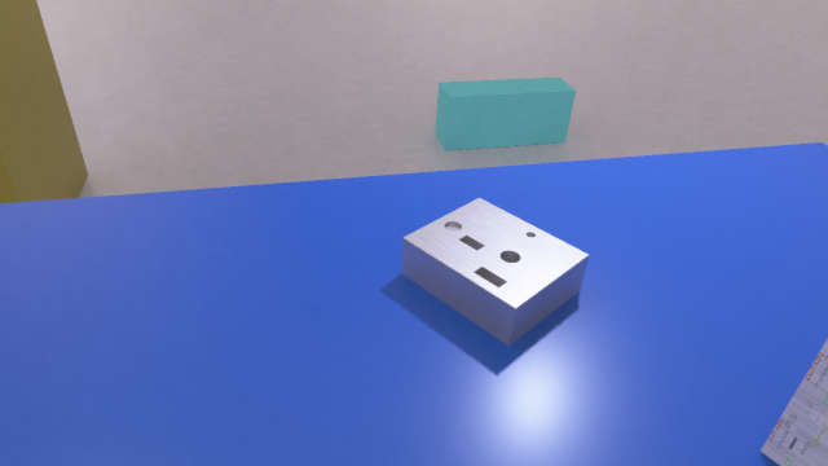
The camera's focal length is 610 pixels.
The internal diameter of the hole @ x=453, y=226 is 15 mm.
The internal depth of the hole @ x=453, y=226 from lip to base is 4 mm.
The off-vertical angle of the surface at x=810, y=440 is 0 deg.
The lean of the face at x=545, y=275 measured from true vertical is 90 deg.
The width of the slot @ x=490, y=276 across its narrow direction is 11 mm.
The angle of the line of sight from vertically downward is 55 deg.
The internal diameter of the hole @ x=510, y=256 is 16 mm.
